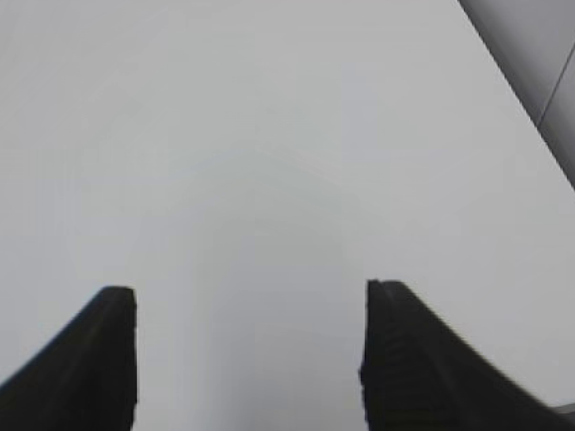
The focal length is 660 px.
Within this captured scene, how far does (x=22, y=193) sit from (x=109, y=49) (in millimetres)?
142

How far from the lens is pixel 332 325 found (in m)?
0.37

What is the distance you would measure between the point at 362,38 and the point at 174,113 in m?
0.16

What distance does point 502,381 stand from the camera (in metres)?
0.09

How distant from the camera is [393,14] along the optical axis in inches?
20.56

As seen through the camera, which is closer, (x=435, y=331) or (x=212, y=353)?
(x=435, y=331)

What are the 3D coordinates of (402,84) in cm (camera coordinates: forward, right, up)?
(47.7, 8.2, 9.4)

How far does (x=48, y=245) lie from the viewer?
400mm

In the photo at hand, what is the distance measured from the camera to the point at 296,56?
49.5 cm

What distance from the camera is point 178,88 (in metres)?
0.48

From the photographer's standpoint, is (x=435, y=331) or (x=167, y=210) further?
(x=167, y=210)

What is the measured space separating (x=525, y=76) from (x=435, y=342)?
1.375ft

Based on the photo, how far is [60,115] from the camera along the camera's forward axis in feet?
1.51

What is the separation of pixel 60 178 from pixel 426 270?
239mm

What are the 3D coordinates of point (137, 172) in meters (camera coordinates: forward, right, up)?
(0.432, -0.098, 0.028)

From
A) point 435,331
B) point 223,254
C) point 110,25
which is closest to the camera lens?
point 435,331

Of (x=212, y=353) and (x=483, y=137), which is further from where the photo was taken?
(x=483, y=137)

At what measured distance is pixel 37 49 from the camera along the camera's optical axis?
1.644ft

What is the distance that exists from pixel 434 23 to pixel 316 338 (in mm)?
279

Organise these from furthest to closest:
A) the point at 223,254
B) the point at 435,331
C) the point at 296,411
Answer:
1. the point at 223,254
2. the point at 296,411
3. the point at 435,331

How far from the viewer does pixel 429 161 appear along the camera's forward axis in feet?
1.43

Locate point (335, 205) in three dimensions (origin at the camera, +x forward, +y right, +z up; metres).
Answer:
(0.416, 0.030, 0.006)

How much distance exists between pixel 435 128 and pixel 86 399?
39.5 cm
